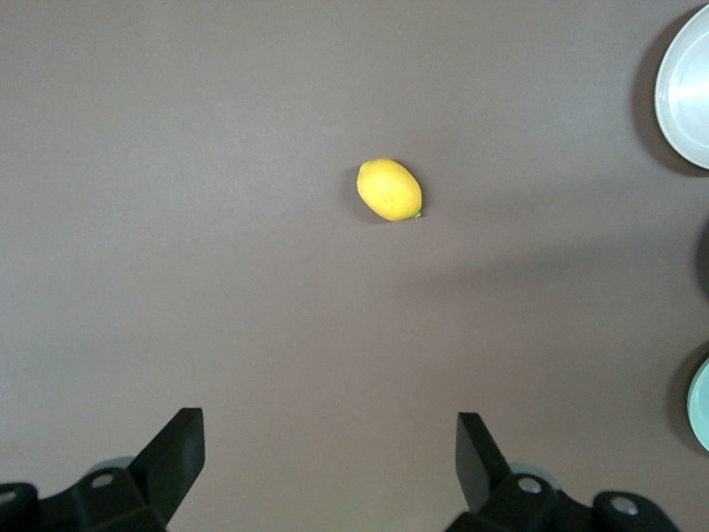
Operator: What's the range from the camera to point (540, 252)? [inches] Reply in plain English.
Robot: It's 22.0 inches away.
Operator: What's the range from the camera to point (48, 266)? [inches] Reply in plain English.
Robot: It's 23.7 inches away.
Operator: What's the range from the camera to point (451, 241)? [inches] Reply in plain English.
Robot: It's 22.2 inches away.
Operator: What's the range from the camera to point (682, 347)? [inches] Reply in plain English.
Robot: It's 22.6 inches away.
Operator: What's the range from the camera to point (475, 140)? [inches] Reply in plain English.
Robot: It's 21.1 inches away.
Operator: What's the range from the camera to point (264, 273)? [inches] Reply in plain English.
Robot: It's 23.1 inches away.
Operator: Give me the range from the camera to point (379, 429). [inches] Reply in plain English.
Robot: 24.6 inches.
